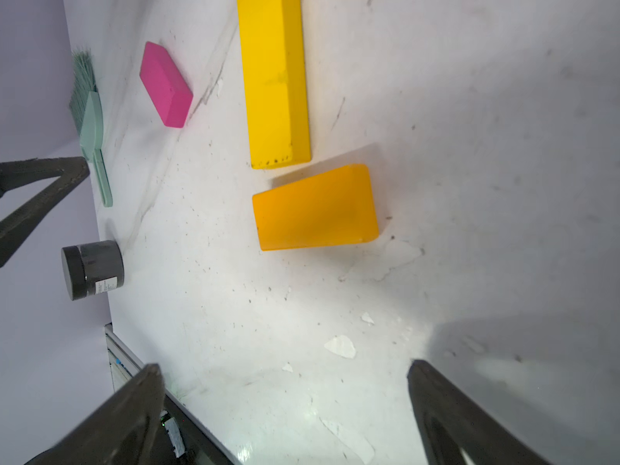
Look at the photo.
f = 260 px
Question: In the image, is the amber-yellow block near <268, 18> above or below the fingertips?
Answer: above

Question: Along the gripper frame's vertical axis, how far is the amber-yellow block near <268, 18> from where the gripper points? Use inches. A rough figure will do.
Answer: up: 4 in

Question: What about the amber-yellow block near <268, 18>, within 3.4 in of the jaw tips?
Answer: no

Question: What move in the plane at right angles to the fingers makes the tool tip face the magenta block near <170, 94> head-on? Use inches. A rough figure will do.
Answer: left: 3 in, then up: 3 in

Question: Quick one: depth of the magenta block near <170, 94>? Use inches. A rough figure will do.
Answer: 7 in

